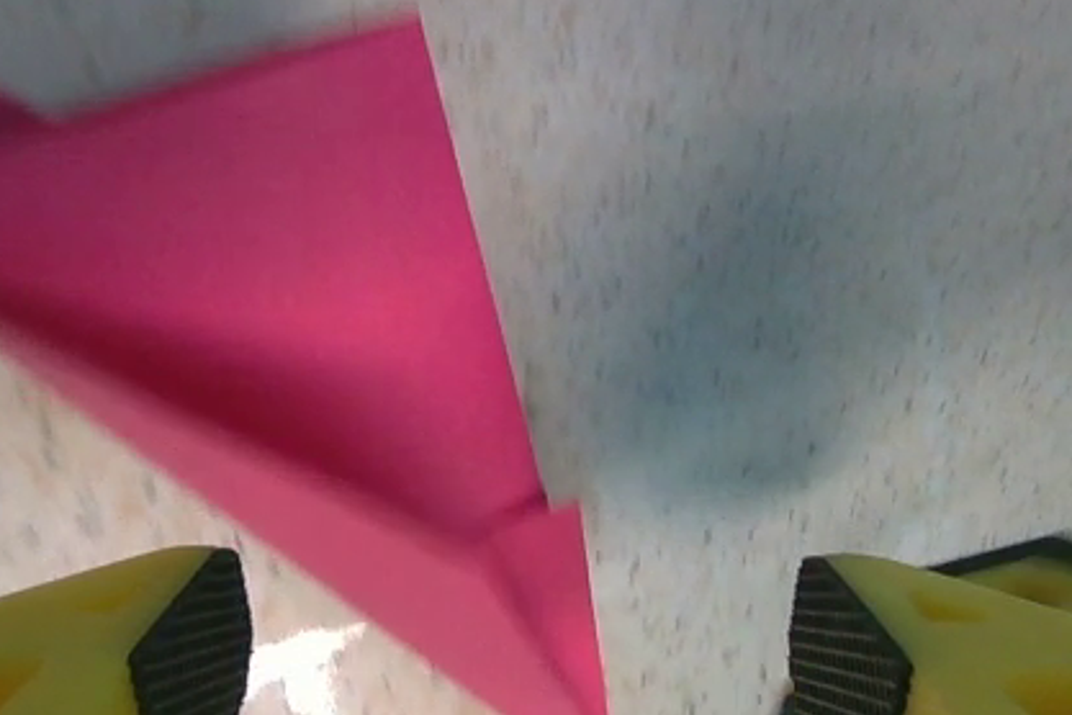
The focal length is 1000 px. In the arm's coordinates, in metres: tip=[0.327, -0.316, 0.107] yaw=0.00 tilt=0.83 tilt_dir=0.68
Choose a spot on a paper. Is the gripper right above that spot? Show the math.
Paper: pixel (230, 258)
Spot straight below the gripper: (155, 438)
Offset right in the picture ≈ 0.012 m
Offset up in the picture ≈ 0.030 m
Picture right, in the arm's axes = (cos(yaw), sin(yaw)) = (cos(0.00), sin(0.00)) = (1.000, 0.000)
Picture up, in the arm's axes = (-sin(yaw), cos(yaw)) = (0.000, 1.000)
Move = offset right × picture right + offset up × picture up = 0.012 × (1.000, 0.000) + 0.030 × (0.000, 1.000) = (0.012, 0.030) m
Target = tip + move = (0.327, -0.316) + (0.012, 0.030) = (0.339, -0.286) m
Distance to move = √(0.012² + 0.030²) = 0.032 m
Lined up (within 0.02 m)? 0.032 ≥ 0.02, so no
